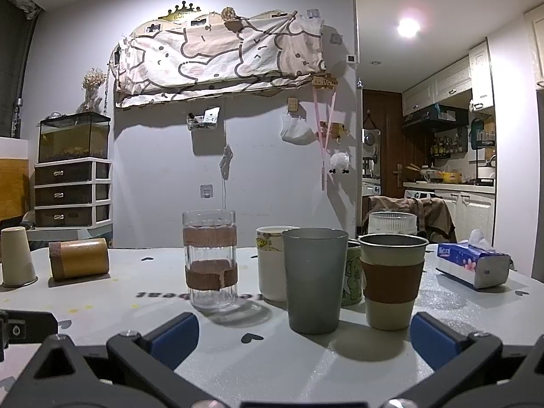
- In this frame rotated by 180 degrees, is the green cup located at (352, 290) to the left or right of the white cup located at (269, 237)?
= left
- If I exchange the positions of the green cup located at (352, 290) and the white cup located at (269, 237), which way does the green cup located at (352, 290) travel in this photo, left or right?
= left
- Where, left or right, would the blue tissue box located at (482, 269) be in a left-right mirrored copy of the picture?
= left
